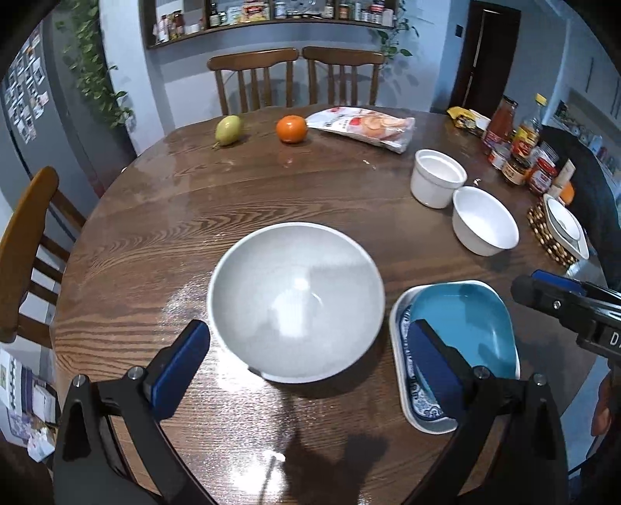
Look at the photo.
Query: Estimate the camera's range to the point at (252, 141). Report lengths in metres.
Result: 0.44
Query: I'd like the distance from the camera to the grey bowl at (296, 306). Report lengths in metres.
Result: 0.23
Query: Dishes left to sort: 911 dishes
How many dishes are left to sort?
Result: There are 911 dishes left to sort.
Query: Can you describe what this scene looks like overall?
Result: A round wooden dining table holds several bowls, two pieces of fruit, a plastic package and a group of bottles and jars. Wooden chairs stand around it, with a wall shelf and trailing green plants behind. Dark gripper parts with blue pads reach in from the bottom and right of the view.
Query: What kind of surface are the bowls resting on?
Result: They are resting on a brown wooden table with a shiny finish.
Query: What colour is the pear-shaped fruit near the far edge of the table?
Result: It is green.
